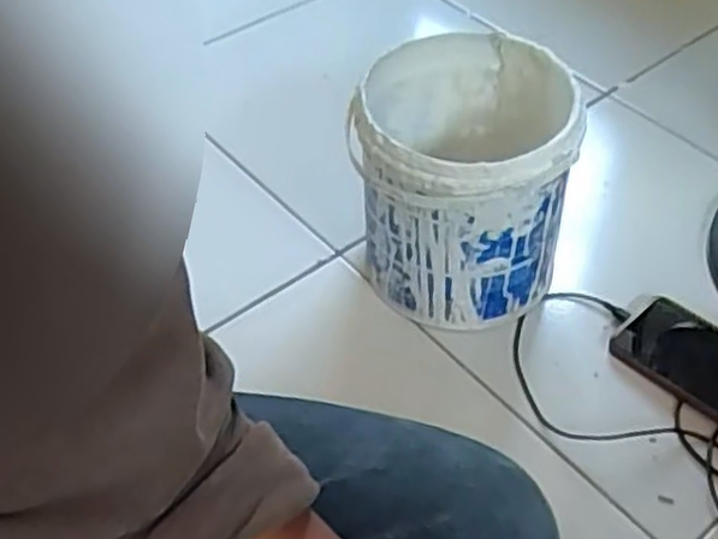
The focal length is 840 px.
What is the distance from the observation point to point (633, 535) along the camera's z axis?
621 millimetres

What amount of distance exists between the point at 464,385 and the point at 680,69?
1.779 feet

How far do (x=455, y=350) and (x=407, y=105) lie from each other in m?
0.23

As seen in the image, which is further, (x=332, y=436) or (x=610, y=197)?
(x=610, y=197)

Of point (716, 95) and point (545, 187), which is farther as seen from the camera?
point (716, 95)

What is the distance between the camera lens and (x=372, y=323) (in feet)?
2.54

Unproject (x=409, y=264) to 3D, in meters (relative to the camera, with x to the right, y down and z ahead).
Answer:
(0.043, -0.005, 0.713)

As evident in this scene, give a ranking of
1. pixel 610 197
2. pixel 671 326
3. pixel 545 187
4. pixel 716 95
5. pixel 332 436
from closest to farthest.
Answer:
pixel 332 436 → pixel 545 187 → pixel 671 326 → pixel 610 197 → pixel 716 95

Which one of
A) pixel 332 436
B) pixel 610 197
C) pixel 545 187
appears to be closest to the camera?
pixel 332 436

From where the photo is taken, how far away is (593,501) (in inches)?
25.37

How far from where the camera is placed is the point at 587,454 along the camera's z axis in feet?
2.19

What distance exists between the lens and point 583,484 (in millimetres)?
655

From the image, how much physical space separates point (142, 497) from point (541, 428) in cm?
49.3

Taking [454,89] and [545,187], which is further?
[454,89]

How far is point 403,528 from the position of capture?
362 mm

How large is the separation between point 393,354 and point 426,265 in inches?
4.01

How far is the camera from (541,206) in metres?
0.66

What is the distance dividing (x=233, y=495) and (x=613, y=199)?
690 millimetres

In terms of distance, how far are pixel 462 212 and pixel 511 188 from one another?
41 mm

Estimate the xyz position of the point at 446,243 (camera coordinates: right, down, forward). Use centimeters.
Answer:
(7.1, -2.1, 67.3)

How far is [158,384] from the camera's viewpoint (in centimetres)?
26.3

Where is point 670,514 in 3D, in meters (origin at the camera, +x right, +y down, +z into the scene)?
(0.236, 0.186, 0.626)

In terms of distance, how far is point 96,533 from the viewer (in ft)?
0.82
